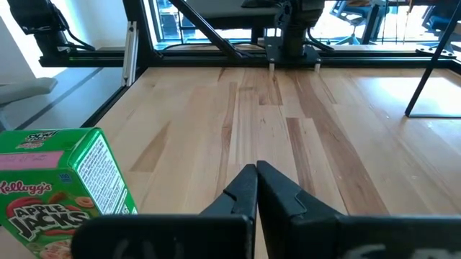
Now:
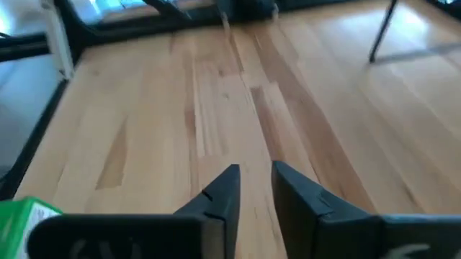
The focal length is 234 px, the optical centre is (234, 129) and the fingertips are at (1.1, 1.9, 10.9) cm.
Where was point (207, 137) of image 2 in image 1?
[239, 149]
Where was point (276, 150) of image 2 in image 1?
[304, 170]
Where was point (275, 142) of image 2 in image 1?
[304, 163]
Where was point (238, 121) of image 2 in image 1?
[271, 141]
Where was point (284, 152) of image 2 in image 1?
[311, 173]
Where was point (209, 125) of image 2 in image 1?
[243, 140]
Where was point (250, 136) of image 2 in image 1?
[280, 155]
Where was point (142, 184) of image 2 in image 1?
[172, 175]
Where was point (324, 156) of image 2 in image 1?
[352, 183]
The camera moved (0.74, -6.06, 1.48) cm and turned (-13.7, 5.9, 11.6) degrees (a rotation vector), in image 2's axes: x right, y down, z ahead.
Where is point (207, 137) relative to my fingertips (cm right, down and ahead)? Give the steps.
Match in image 1: (239, 149)
Lens distortion: small
Without the rotation = (239, 149) rotated by (13.7, -5.9, -11.6) degrees = (213, 94)
Disparity in y = 94 − 137 = -43 px
Pixels from centre = 94 − 129 = -35 px
Depth = (focal length × move down − pixels from centre × move ahead) ÷ disparity = (234 × (-6.06) − (-35) × 1.48) ÷ (-43) = (-1418.04 − (-51.8)) ÷ (-43) = -1366.24 ÷ (-43) = 31.8 cm
Right of the camera = (x − centre x) × depth ÷ focal length = (207 − 234) × 31.8 ÷ 234 = -3.7 cm
Down from the camera = (y − centre y) × depth ÷ focal length = (137 − 129) × 31.8 ÷ 234 = 1.1 cm
Offset = (right, down, depth) − fingertips = (-3.7, 1.1, 31.8) − (1.1, 1.9, 10.9) = (-4.8, -0.8, 20.9) cm
Would the fingertips close on that exact spot? no
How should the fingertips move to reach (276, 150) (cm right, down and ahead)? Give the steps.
Match in image 1: (304, 170)
Lens distortion: small
Without the rotation = (304, 170) rotated by (13.7, -5.9, -11.6) degrees = (279, 102)
Disparity in y = 102 − 150 = -48 px
Pixels from centre = 102 − 129 = -27 px
Depth = (focal length × move down − pixels from centre × move ahead) ÷ disparity = (234 × (-6.06) − (-27) × 1.48) ÷ (-48) = (-1418.04 − (-39.96)) ÷ (-48) = -1378.08 ÷ (-48) = 28.7 cm
Right of the camera = (x − centre x) × depth ÷ focal length = (276 − 234) × 28.7 ÷ 234 = 5.2 cm
Down from the camera = (y − centre y) × depth ÷ focal length = (150 − 129) × 28.7 ÷ 234 = 2.6 cm
Offset = (right, down, depth) − fingertips = (5.2, 2.6, 28.7) − (1.1, 1.9, 10.9) = (4.1, 0.7, 17.8) cm
Would the fingertips close on that exact spot? no
